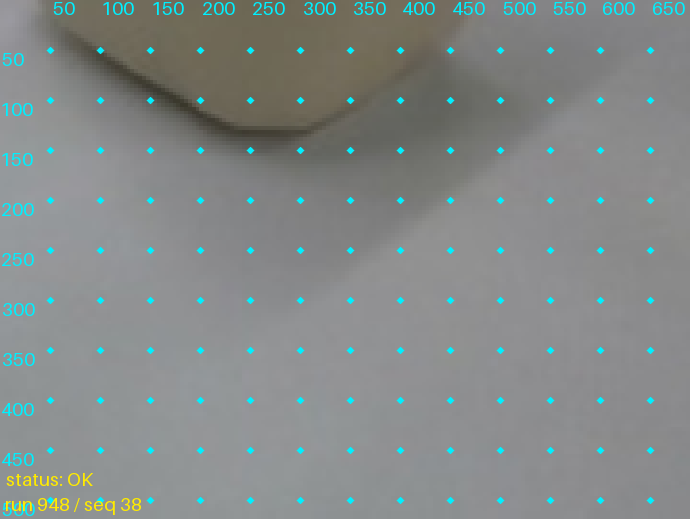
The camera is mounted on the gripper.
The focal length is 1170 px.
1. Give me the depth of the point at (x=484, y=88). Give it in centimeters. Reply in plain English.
The point at (x=484, y=88) has a depth from the camera of 28 centimeters.
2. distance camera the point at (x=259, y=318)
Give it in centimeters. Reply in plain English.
The point at (x=259, y=318) sits 21 centimeters from the camera.
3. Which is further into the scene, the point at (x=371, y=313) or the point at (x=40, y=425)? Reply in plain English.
Out of the point at (x=371, y=313) and the point at (x=40, y=425), the one further from the camera is the point at (x=371, y=313).
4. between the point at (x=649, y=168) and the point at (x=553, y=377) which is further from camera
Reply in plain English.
Checking the point at (x=649, y=168) against the point at (x=553, y=377), the farther from the camera turns out to be the point at (x=649, y=168).
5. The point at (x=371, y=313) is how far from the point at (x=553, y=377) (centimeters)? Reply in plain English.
The distance separating the point at (x=553, y=377) and the point at (x=371, y=313) is roughly 3 centimeters.
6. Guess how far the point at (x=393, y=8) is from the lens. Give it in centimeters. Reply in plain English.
Along the camera's viewing axis, the point at (x=393, y=8) is 24 centimeters out.
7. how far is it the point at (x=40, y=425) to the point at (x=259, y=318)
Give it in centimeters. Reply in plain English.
As the crow flies, the point at (x=40, y=425) to the point at (x=259, y=318) is 5 centimeters.
